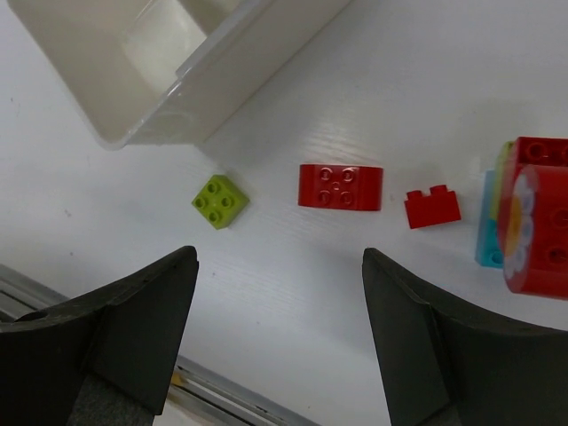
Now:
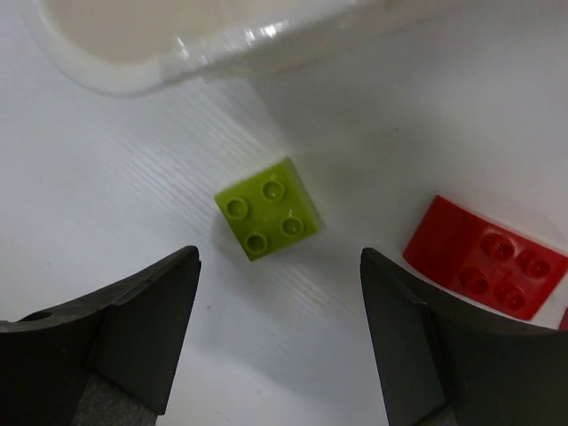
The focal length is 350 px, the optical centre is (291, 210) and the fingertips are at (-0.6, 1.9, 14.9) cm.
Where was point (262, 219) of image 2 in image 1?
[213, 204]
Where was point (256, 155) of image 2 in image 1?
[205, 177]
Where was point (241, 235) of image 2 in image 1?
[205, 215]
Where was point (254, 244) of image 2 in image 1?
[212, 218]
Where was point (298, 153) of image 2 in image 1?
[227, 171]
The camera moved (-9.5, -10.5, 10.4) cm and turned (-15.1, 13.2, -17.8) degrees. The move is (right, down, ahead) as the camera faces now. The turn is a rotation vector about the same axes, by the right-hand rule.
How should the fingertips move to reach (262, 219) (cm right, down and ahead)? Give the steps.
Match in image 1: (213, 204)
Lens distortion: small
With the camera's turn undone = (213, 204) rotated by (15.1, -13.2, 17.8) degrees = (138, 64)
Disparity in y = 64 - 219 = -155 px
Pixels from centre = 64 - 210 = -146 px
Depth = (focal length × move down - pixels from centre × move ahead) / disparity = (350 × (-10.5) - (-146) × 10.4) / (-155) = (-3675 - (-1518.4)) / (-155) = -2156.6 / (-155) = 13.9 cm
Right of the camera = (x - centre x) × depth / focal length = (262 - 291) × 13.9 / 350 = -1.2 cm
Down from the camera = (y - centre y) × depth / focal length = (219 - 210) × 13.9 / 350 = 0.4 cm
From the fingertips = (right, down, depth) - fingertips = (-1.2, 0.4, 13.9) - (-0.6, 1.9, 14.9) = (-0.6, -1.5, -1.0) cm
Between the fingers? maybe
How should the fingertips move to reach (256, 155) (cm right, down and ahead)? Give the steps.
Match in image 1: (205, 177)
Lens distortion: small
With the camera's turn undone = (205, 177) rotated by (15.1, -13.2, 17.8) degrees = (136, 29)
Disparity in y = 29 - 155 = -126 px
Pixels from centre = 29 - 210 = -181 px
Depth = (focal length × move down - pixels from centre × move ahead) / disparity = (350 × (-10.5) - (-181) × 10.4) / (-126) = (-3675 - (-1882.4)) / (-126) = -1792.6 / (-126) = 14.2 cm
Right of the camera = (x - centre x) × depth / focal length = (256 - 291) × 14.2 / 350 = -1.4 cm
Down from the camera = (y - centre y) × depth / focal length = (155 - 210) × 14.2 / 350 = -2.2 cm
From the fingertips = (right, down, depth) - fingertips = (-1.4, -2.2, 14.2) - (-0.6, 1.9, 14.9) = (-0.8, -4.1, -0.7) cm
Between the fingers? no
